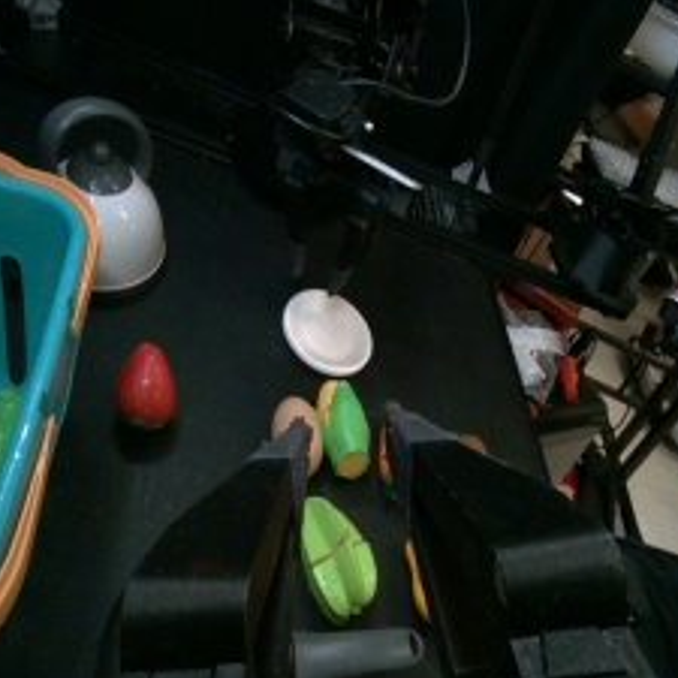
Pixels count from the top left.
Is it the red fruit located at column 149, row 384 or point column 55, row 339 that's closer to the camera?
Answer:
Point column 55, row 339
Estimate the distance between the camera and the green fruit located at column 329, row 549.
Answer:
About 13.1 inches
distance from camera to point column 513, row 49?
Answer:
About 33.1 inches
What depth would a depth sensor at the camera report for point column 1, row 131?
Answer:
About 22.1 inches
